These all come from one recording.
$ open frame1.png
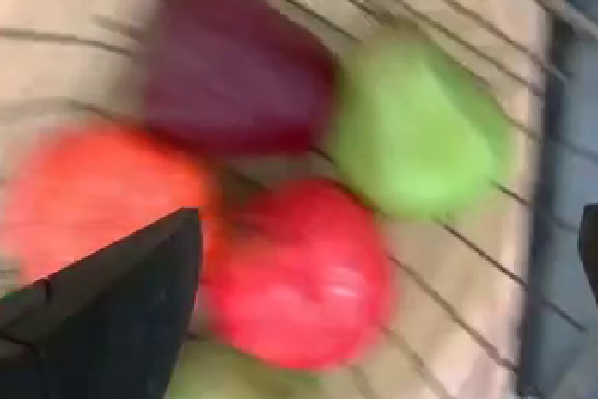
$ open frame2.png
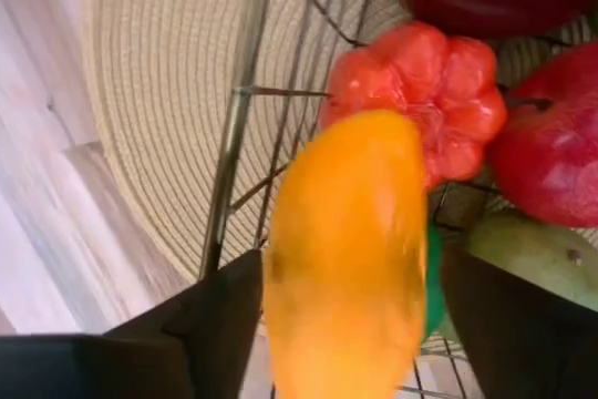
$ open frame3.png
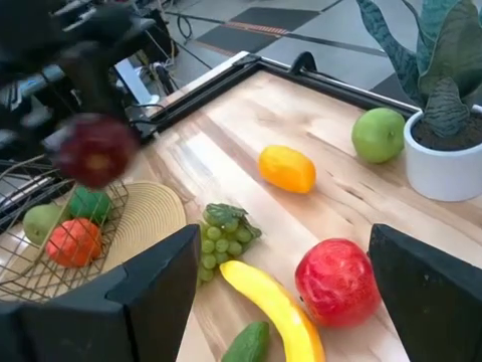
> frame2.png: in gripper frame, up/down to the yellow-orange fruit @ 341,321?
1.6 centimetres down
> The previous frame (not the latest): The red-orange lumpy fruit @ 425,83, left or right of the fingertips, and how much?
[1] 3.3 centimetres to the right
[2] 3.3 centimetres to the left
[1] 3.3 centimetres to the right
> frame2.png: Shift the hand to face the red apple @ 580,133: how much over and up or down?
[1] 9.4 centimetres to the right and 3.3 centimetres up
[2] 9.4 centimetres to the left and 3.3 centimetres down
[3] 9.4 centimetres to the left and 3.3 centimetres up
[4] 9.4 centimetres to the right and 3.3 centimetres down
[1] 9.4 centimetres to the right and 3.3 centimetres up
